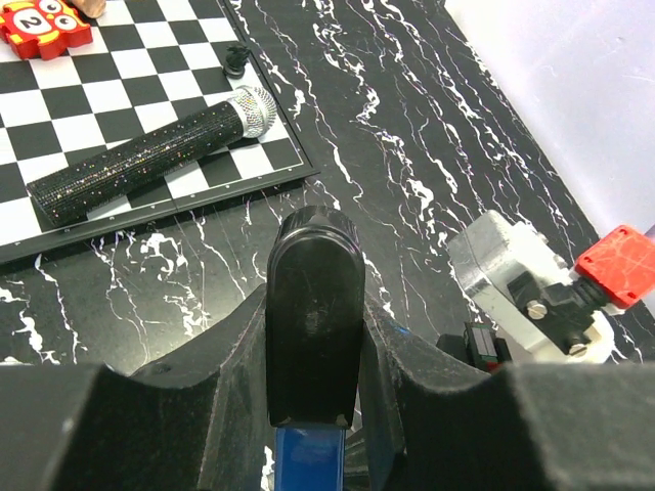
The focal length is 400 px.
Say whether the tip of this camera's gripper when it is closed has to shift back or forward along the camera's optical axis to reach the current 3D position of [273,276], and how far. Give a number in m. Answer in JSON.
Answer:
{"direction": "back", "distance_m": 0.039}

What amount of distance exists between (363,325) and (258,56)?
17.44 inches

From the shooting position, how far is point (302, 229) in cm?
10.9

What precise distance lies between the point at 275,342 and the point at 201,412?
0.053 m

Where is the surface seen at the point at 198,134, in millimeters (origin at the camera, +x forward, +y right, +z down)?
(362, -110, -103)

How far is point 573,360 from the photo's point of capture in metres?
0.128

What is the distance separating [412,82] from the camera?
0.580 metres

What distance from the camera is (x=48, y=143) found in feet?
1.156

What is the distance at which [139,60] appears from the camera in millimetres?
415

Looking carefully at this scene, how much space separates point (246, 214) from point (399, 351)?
0.345m

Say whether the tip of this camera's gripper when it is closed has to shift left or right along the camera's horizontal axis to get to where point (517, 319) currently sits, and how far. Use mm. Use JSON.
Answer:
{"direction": "right", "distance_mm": 67}

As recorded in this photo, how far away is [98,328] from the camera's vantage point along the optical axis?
330 mm

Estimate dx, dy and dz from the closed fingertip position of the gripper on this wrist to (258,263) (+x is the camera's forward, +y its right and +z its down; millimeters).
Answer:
(248, -59, -4)

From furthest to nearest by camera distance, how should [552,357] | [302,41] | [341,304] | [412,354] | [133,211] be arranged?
[302,41]
[133,211]
[552,357]
[341,304]
[412,354]

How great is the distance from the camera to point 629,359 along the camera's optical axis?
51.5 centimetres

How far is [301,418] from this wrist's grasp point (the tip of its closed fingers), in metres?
0.043

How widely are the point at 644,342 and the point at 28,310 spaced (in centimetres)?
71.0

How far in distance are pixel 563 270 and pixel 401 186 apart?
38.4 cm

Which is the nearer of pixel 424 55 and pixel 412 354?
pixel 412 354

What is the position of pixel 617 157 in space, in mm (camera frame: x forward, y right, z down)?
(564, 424, -131)

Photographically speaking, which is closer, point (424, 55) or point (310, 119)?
point (310, 119)

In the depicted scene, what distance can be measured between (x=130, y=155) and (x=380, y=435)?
12.81 inches

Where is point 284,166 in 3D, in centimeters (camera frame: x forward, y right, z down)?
(42.6, -3.8, -8.8)

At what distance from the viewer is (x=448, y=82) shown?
607 millimetres

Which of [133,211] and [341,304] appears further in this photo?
[133,211]

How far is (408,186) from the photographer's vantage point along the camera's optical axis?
50.1 cm

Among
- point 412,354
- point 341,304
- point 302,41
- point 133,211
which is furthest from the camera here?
point 302,41
